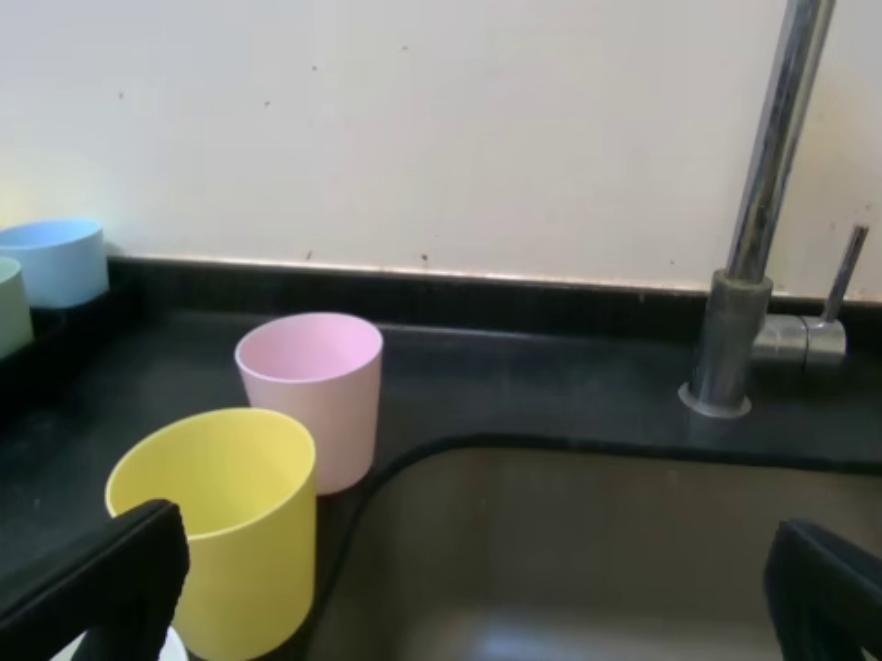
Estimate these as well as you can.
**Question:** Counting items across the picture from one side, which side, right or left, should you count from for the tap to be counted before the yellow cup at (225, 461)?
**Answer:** right

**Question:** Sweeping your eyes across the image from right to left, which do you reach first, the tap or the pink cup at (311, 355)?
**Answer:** the tap

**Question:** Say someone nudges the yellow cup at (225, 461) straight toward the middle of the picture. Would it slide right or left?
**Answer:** right

